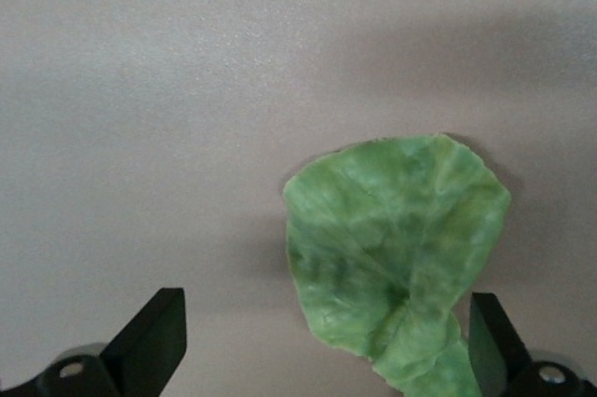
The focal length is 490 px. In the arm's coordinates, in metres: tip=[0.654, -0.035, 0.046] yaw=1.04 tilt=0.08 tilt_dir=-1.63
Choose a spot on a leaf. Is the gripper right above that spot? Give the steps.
Leaf: at (395, 217)
Going straight down, the gripper lands at: (342, 263)
Offset right in the image ≈ 0.023 m
Offset up in the image ≈ 0.020 m
Image right, in the arm's axes = (cos(yaw), sin(yaw)) = (cos(1.04), sin(1.04)) = (0.506, 0.862)
Image up, in the arm's axes = (-sin(yaw), cos(yaw)) = (-0.862, 0.506)
Move = offset right · image right + offset up · image up = 0.023 · (0.506, 0.862) + 0.020 · (-0.862, 0.506) = (-0.006, 0.030) m
Target = tip + move = (0.654, -0.035) + (-0.006, 0.030) = (0.648, -0.005) m
Length of the move = √((-0.006)² + 0.030²) = 0.031 m
Lined up (within 0.02 m)? 0.031 ≥ 0.02, so no
